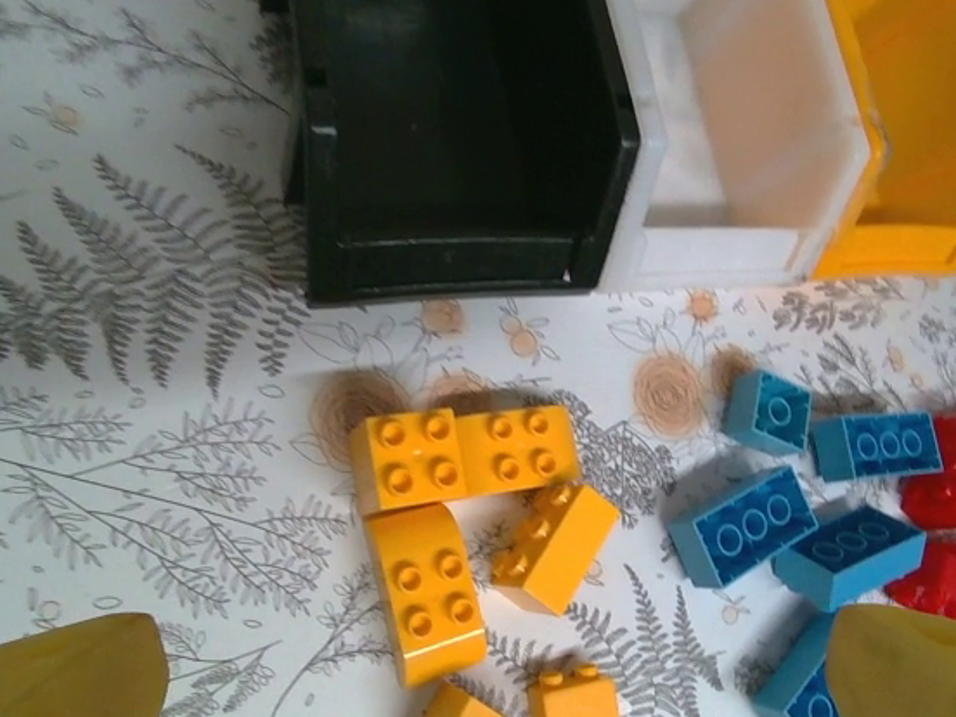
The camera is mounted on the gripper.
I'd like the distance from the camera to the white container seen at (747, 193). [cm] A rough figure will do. Roughly 35 centimeters.
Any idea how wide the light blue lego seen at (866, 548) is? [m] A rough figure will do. Roughly 0.04 meters.
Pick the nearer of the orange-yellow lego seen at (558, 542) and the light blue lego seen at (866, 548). The orange-yellow lego.
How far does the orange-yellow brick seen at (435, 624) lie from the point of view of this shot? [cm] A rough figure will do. Roughly 24 centimeters.
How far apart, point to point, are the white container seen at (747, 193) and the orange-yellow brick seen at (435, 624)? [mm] Roughly 263 millimeters.
